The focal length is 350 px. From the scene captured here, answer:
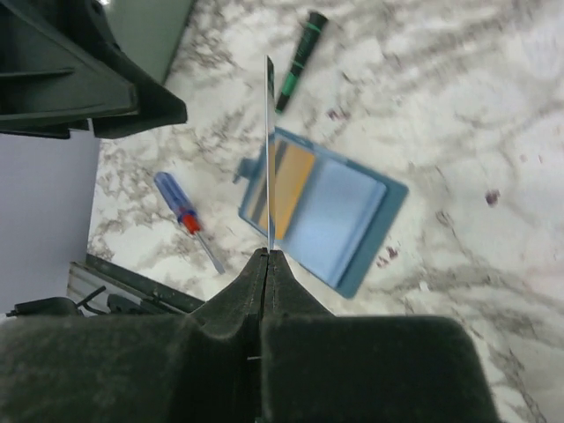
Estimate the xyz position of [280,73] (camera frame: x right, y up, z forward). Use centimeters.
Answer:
(-0.4, 14.8, 36.2)

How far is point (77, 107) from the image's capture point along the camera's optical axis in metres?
0.180

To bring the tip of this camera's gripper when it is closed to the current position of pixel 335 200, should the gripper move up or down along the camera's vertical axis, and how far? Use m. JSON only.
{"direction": "up", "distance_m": 0.031}

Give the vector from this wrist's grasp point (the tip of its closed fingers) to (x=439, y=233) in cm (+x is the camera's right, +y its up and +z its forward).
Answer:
(11.7, 0.6, 9.8)

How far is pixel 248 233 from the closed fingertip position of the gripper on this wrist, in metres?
0.226

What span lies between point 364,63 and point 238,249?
22.3 cm

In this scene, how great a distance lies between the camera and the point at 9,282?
61.0cm

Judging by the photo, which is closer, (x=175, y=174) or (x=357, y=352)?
(x=357, y=352)

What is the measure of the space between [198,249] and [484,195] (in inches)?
12.41

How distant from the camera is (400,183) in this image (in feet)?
0.873

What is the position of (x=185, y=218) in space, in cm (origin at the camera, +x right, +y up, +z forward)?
(-12.0, -0.6, 41.9)

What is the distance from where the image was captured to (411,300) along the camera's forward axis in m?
0.255

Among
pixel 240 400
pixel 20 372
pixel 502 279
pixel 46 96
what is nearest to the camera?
pixel 20 372

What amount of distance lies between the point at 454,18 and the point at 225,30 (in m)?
0.282

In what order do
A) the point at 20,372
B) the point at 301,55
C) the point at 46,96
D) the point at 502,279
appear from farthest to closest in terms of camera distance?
the point at 301,55, the point at 502,279, the point at 46,96, the point at 20,372

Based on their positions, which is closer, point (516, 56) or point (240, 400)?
point (240, 400)

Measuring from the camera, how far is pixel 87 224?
0.696m

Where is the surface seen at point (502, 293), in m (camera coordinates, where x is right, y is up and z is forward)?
(0.140, -0.051, 0.219)

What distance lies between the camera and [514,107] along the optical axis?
22.4cm

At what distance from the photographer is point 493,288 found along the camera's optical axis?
222 millimetres

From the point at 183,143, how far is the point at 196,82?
0.083 m

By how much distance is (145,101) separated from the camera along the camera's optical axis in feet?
0.762

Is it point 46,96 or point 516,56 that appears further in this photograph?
point 516,56

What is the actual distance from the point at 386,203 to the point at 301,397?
0.252 meters

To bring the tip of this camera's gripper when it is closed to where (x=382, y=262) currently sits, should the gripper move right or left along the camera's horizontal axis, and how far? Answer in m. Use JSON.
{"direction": "right", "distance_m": 0.083}

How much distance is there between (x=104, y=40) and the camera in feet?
0.776

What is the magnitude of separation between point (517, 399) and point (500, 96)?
0.636ft
